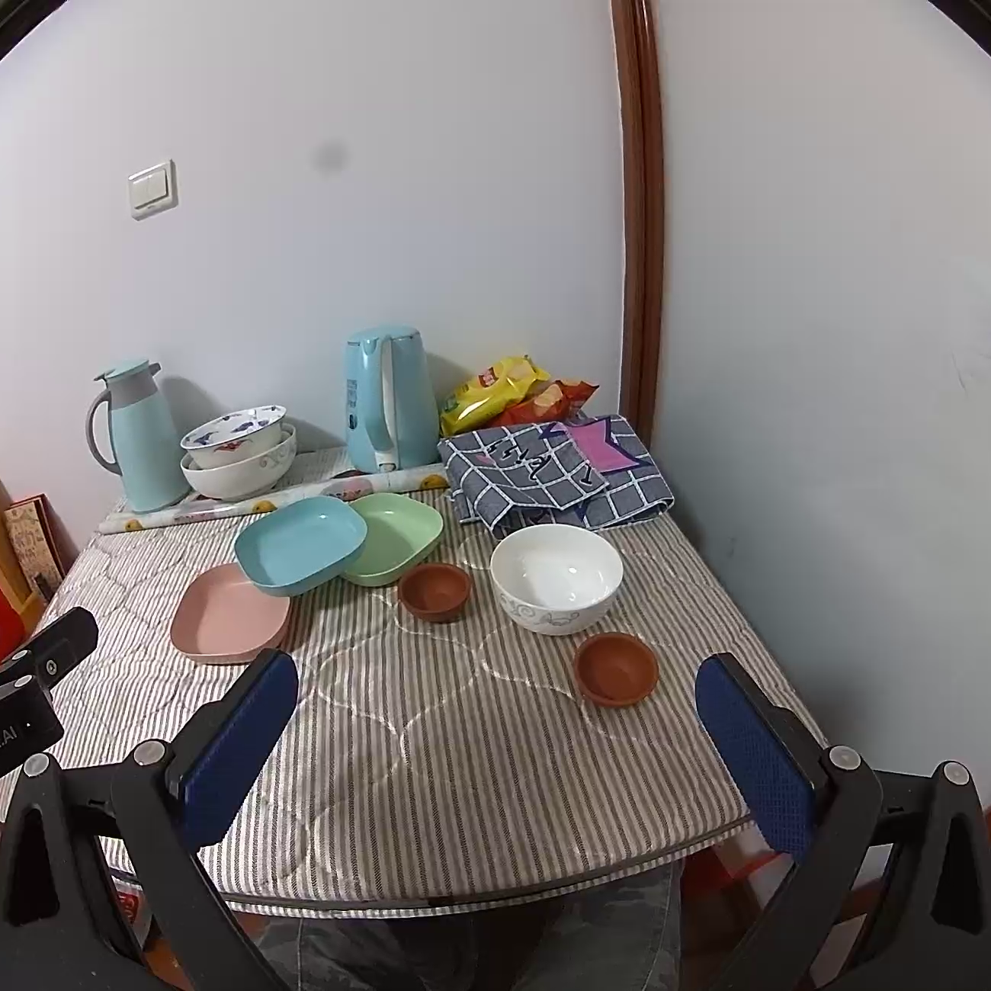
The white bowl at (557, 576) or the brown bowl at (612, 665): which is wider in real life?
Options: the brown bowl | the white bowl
the white bowl

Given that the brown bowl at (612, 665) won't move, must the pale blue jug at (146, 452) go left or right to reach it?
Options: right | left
right

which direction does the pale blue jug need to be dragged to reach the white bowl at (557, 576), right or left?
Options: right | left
right

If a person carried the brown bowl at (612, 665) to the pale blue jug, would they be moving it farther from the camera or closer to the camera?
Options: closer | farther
farther

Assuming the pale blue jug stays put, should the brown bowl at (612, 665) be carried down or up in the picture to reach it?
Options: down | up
up

